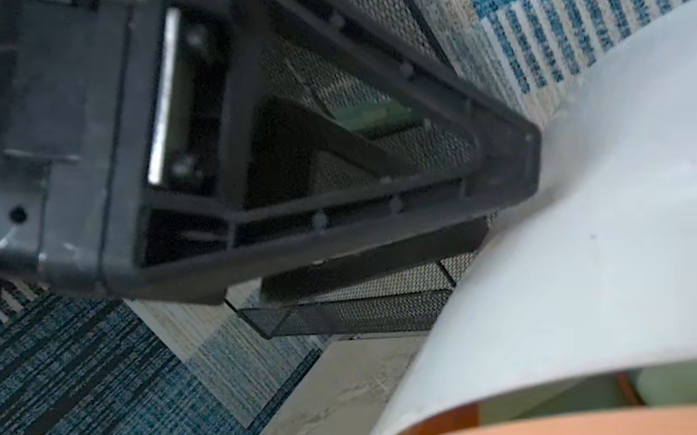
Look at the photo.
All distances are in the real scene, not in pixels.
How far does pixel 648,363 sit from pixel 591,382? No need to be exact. Best guess: 11 millimeters.
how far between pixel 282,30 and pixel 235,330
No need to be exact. Just about 672 millimeters.
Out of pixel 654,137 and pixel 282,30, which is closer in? Pixel 654,137 sits closer.
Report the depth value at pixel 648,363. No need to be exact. Pixel 648,363 sits about 73 millimeters away.
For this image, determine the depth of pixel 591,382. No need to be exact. Its depth is about 81 millimeters.
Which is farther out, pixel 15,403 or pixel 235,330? Pixel 235,330 lies farther out.
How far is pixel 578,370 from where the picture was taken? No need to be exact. Estimated at 80 millimeters.
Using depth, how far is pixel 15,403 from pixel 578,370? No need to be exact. 673 millimeters or so.
